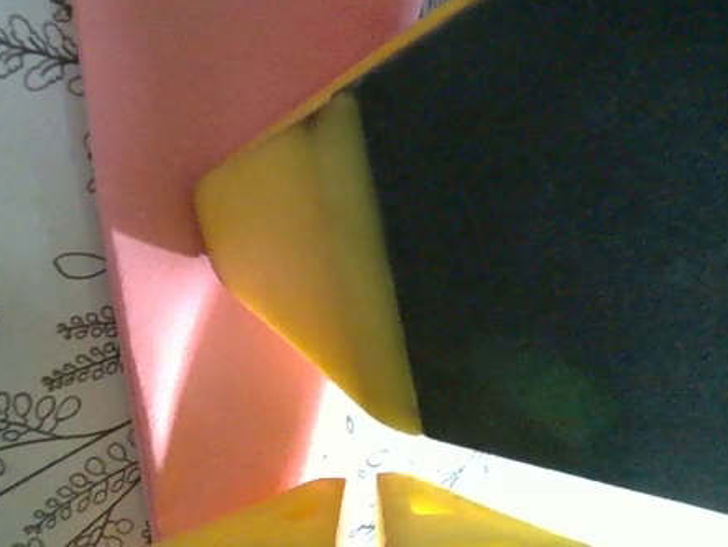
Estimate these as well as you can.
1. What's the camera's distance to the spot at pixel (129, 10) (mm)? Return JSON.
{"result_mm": 80}
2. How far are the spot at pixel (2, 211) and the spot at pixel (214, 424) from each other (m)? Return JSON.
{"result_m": 0.040}
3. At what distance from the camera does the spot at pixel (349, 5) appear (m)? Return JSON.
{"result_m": 0.100}
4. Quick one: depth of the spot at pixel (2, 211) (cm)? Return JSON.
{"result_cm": 7.4}
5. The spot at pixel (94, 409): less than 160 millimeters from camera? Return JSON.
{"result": true}
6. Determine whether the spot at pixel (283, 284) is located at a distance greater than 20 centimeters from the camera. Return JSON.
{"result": false}
